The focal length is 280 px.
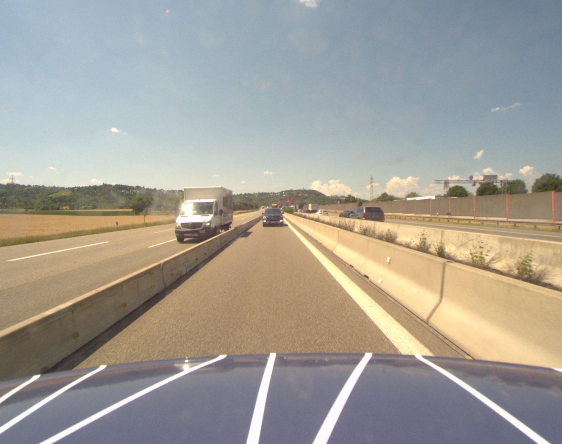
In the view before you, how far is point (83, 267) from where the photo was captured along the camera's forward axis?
9104 mm

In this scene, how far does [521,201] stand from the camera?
116ft

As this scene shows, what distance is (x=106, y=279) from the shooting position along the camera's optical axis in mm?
7353

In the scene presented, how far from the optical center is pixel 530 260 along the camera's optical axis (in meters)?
5.87

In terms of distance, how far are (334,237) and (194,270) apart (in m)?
4.92

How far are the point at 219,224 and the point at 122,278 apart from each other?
8846 millimetres

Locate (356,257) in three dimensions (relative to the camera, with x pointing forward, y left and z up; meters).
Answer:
(7.33, -1.90, -0.90)

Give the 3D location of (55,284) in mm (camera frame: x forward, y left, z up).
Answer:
(6962, 5650, -1546)

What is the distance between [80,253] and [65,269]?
408 cm

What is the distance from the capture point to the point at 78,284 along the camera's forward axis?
6.88m

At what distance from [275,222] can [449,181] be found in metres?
40.0

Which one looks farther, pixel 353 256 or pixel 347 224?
pixel 347 224

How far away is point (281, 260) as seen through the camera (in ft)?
30.2

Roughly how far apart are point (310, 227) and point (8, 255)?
1478 cm

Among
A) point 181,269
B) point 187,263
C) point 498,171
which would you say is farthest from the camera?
point 498,171

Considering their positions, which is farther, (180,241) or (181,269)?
(180,241)

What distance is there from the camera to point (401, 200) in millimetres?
67796

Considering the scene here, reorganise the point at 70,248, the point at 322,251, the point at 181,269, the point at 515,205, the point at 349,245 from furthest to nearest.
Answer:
the point at 515,205 > the point at 70,248 > the point at 322,251 > the point at 349,245 > the point at 181,269

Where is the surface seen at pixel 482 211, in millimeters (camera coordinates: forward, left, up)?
(41945, -29129, 1520)

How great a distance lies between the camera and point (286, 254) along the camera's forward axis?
34.5 ft

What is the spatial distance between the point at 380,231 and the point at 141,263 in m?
10.6

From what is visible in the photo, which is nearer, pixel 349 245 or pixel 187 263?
pixel 187 263

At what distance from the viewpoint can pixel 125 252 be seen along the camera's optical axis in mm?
12425
